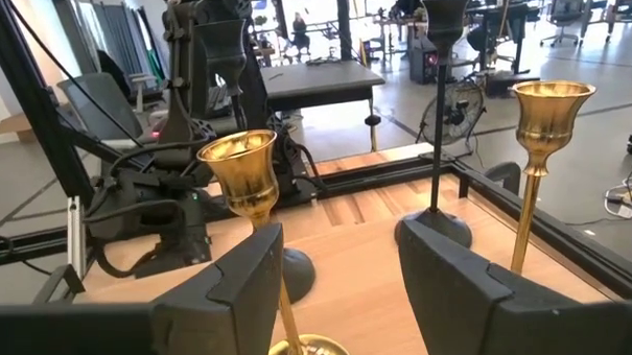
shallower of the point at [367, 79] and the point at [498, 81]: The point at [367, 79]
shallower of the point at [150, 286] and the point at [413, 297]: The point at [413, 297]
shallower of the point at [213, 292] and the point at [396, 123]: The point at [213, 292]
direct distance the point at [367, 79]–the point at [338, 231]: 76 cm
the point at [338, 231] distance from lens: 35 cm
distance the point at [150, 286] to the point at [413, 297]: 29 cm
